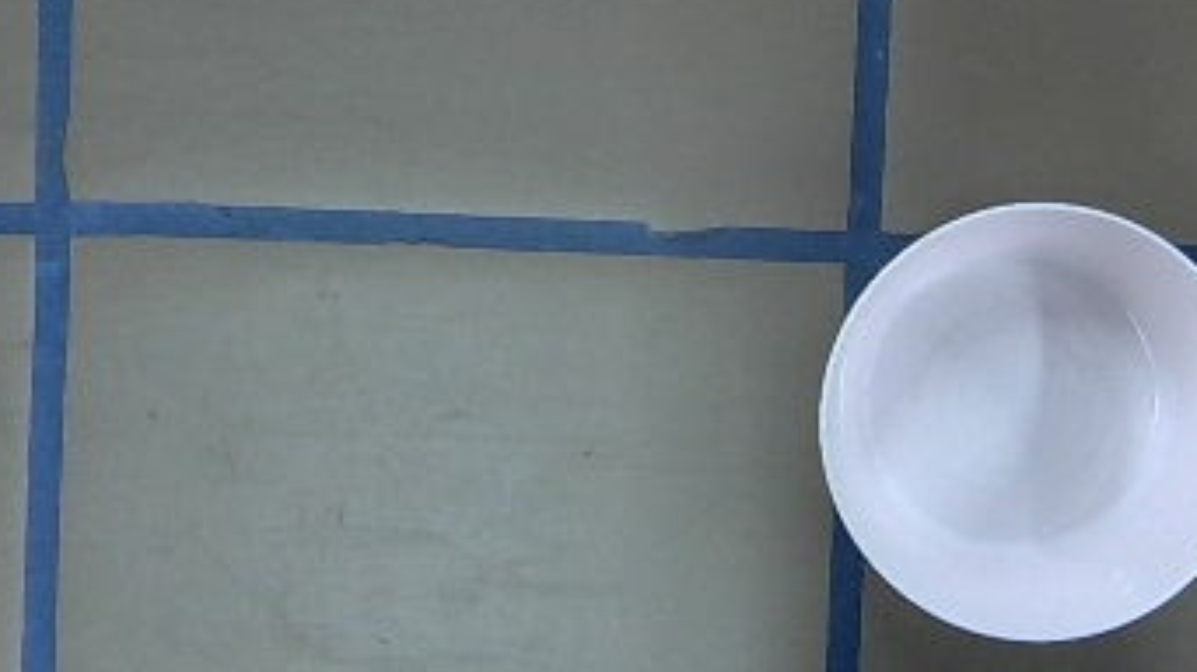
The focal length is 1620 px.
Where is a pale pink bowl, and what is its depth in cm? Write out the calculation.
Position in the image: (1041, 425)
Endpoints: (1041, 204), (1041, 642)
Apparent size = 642 − 204 = 438 px
Real size ≈ 12.0 cm
Depth = focal length × real size / apparent size = 1620 × 12.0 / 438 = 44.4 cm
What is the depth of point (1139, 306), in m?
0.457
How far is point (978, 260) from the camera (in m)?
0.462
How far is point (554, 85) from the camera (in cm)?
47.4
